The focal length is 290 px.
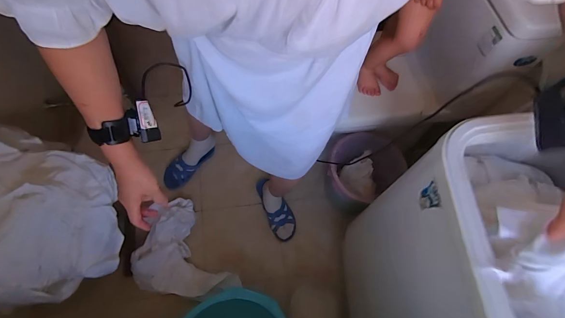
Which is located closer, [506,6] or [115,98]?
[115,98]

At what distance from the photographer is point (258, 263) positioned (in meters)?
1.140

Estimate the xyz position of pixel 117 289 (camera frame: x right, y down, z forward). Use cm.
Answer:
(-65.8, 51.9, 113.1)

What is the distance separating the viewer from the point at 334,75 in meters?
0.548

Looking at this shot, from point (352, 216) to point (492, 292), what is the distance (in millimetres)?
788

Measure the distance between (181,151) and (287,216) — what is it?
1.694 ft

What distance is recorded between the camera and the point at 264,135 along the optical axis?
2.205 feet

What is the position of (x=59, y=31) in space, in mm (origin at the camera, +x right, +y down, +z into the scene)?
(-201, -114, 260)

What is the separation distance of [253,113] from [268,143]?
0.322ft

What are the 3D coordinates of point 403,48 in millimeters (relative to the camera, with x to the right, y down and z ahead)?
(307, -283, 772)

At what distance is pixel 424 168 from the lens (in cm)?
55.7

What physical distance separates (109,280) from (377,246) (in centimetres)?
103.7

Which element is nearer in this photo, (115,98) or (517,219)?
(115,98)

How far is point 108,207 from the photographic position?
33.52 inches

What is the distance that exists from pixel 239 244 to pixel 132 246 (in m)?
0.417

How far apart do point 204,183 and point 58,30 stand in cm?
102.0

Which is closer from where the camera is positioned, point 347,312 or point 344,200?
point 347,312

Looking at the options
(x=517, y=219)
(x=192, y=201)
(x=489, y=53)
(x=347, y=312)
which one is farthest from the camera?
(x=192, y=201)

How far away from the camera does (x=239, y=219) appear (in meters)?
1.225

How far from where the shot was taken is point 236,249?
3.803ft

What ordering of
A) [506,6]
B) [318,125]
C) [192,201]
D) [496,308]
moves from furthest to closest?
1. [192,201]
2. [506,6]
3. [318,125]
4. [496,308]

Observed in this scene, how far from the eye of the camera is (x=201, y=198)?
121.8 cm

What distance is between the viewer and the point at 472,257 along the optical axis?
41.8cm
